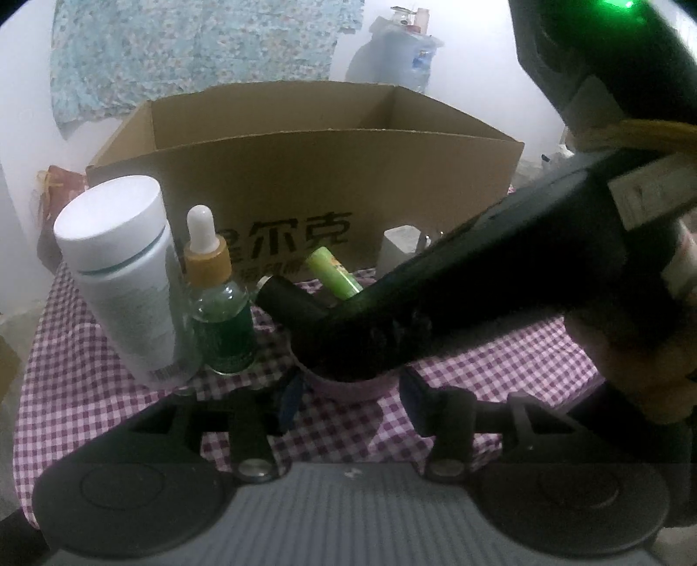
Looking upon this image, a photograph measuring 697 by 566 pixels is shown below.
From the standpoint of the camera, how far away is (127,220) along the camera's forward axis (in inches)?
3.97

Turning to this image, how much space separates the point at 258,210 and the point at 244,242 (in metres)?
0.03

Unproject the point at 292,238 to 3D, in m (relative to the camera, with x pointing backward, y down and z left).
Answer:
(-0.219, -0.041, 0.041)

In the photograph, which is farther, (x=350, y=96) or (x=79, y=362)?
(x=350, y=96)

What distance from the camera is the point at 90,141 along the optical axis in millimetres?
945

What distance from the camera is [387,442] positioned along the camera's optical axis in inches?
7.01

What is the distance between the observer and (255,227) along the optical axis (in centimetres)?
20.2

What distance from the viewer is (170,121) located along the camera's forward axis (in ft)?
0.91

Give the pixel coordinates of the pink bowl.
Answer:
(349, 385)

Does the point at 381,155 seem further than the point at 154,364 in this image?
Yes

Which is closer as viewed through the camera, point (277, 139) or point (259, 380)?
point (277, 139)

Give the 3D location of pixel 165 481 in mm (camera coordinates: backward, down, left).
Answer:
(-51, 37, 38)

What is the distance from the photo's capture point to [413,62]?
1.17 meters

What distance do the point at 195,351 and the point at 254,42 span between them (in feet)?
4.68

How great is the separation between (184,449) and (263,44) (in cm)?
152.3

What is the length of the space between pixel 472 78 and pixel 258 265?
203.6 cm

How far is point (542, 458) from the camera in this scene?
0.191 ft

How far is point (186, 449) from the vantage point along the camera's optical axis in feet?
0.21
